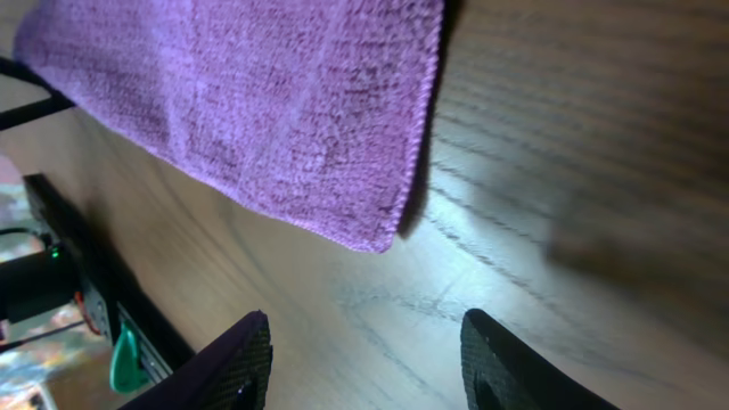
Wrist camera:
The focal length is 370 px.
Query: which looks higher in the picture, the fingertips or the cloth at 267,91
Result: The cloth at 267,91.
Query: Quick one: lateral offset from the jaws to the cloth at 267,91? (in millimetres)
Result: Left by 41 mm.
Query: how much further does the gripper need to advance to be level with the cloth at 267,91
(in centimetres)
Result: 9.1 cm.
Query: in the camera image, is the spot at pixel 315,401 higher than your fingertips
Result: No.
